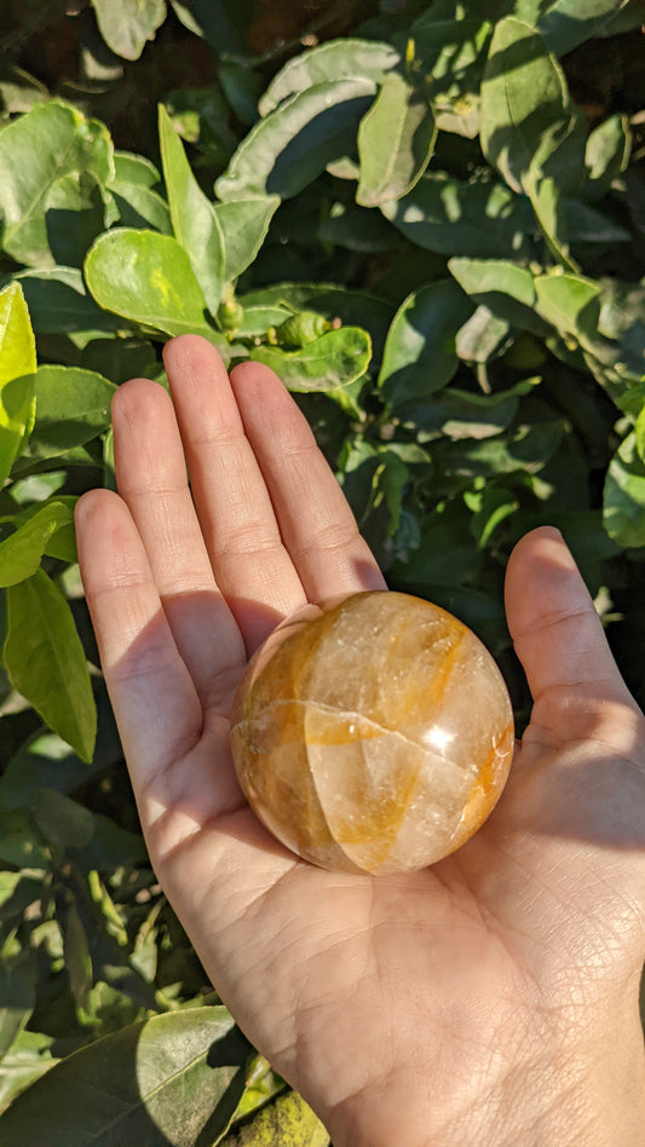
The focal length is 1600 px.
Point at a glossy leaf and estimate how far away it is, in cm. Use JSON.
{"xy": [193, 213], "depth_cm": 37.9}
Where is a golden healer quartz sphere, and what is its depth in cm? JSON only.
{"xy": [372, 733], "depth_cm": 34.0}
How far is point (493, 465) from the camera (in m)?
0.415
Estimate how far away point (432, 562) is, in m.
0.425
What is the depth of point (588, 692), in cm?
37.9
